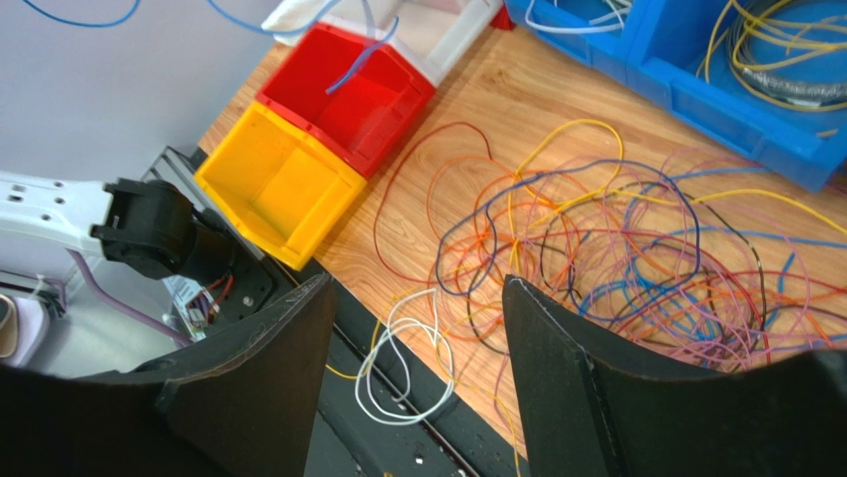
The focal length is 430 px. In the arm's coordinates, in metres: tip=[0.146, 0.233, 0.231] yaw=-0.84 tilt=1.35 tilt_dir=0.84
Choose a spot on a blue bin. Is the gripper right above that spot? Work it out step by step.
Blue bin: pixel (771, 133)
Spot straight below the gripper: (543, 369)
Offset right in the picture: about 0.171 m
Offset up in the picture: about 0.125 m
Picture right, in the arm's axes = (cos(yaw), sin(yaw)) = (cos(-0.84), sin(-0.84)) = (0.667, -0.745)
Picture up, in the arm's axes = (-sin(yaw), cos(yaw)) = (0.745, 0.667)
Move = offset right * picture right + offset up * picture up = 0.171 * (0.667, -0.745) + 0.125 * (0.745, 0.667) = (0.207, -0.044) m
New position = tip + move = (0.146, 0.233) + (0.207, -0.044) = (0.353, 0.189) m
Length of the move = sqrt(0.207^2 + (-0.044)^2) = 0.212 m
Lined up (within 0.02 m)? 0.212 >= 0.02, so no
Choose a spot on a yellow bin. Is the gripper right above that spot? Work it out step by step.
Yellow bin: pixel (280, 184)
Spot straight below the gripper: (543, 369)
Offset right in the picture: about -0.299 m
Offset up in the picture: about 0.248 m
Picture right, in the arm's axes = (cos(yaw), sin(yaw)) = (cos(-0.84), sin(-0.84)) = (0.667, -0.745)
Picture up, in the arm's axes = (-sin(yaw), cos(yaw)) = (0.745, 0.667)
Move = offset right * picture right + offset up * picture up = -0.299 * (0.667, -0.745) + 0.248 * (0.745, 0.667) = (-0.015, 0.388) m
New position = tip + move = (0.146, 0.233) + (-0.015, 0.388) = (0.131, 0.621) m
Length of the move = sqrt((-0.015)^2 + 0.388^2) = 0.388 m
Lined up (within 0.02 m)? 0.388 >= 0.02, so no
